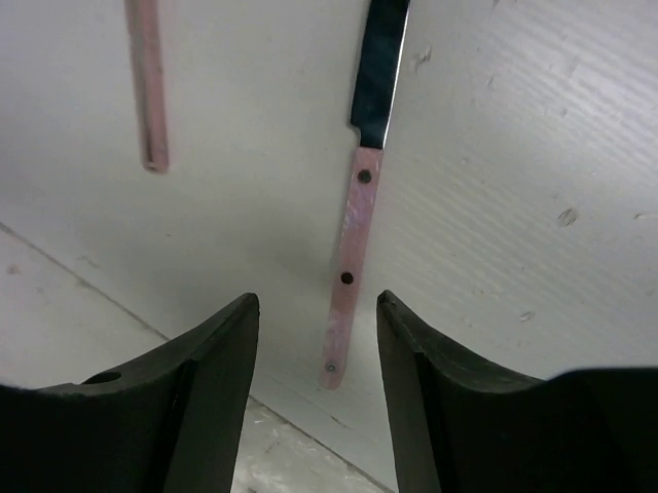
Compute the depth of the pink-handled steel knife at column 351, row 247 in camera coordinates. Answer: 18.1 centimeters from the camera.
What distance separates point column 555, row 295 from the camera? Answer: Roughly 17.2 centimeters from the viewpoint.
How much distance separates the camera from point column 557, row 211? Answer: Point column 557, row 211 sits about 16.5 centimeters away.
